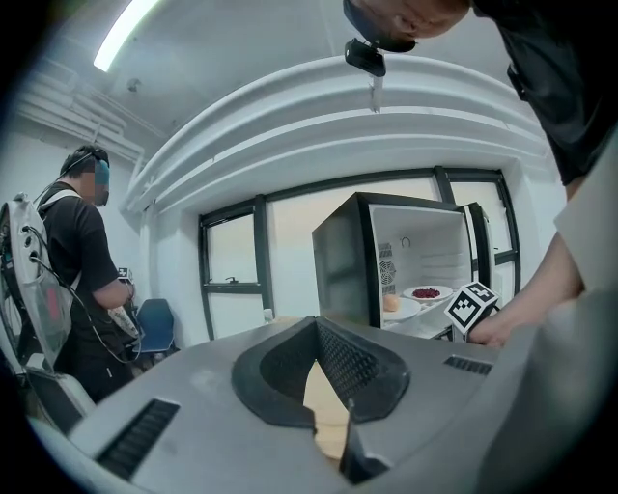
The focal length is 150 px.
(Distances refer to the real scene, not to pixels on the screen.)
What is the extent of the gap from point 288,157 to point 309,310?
1.246 m

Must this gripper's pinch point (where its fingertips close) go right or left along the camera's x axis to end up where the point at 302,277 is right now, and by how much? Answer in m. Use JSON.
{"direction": "left", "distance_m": 0.079}

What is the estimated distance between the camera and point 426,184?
3.364 feet

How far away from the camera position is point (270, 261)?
4.275 feet

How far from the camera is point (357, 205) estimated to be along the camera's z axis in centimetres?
22.7

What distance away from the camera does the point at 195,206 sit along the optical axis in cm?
131.2

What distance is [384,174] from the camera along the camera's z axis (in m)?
1.076

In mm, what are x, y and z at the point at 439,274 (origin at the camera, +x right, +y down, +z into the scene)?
(444, 98, 403)

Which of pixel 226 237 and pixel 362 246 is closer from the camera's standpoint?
pixel 362 246

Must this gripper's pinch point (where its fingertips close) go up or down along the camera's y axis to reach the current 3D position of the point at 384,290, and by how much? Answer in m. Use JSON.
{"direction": "down", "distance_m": 0.097}

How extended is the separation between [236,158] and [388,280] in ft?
4.444

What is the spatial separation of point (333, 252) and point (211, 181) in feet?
4.682

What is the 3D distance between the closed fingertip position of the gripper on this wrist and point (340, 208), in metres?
0.231

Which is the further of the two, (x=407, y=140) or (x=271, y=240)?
(x=271, y=240)

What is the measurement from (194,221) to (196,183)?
0.477 metres

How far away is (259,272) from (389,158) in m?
1.410

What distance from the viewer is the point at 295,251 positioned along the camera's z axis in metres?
1.254

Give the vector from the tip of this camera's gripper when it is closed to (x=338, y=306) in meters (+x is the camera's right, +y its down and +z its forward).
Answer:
(0.058, 0.092, 0.225)

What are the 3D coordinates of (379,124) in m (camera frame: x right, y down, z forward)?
(0.487, -0.862, 0.799)

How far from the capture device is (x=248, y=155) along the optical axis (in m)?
1.034

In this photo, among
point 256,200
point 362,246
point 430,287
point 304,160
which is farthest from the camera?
point 256,200

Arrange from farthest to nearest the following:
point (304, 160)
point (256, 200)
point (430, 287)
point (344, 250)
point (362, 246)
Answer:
point (256, 200), point (304, 160), point (430, 287), point (344, 250), point (362, 246)

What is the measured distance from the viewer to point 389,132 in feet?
2.684

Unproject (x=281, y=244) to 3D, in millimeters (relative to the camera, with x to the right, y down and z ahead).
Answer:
(-266, -15, 1291)

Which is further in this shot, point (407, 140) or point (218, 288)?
point (218, 288)

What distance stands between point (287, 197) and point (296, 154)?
0.413 metres

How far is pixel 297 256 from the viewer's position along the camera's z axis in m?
1.246
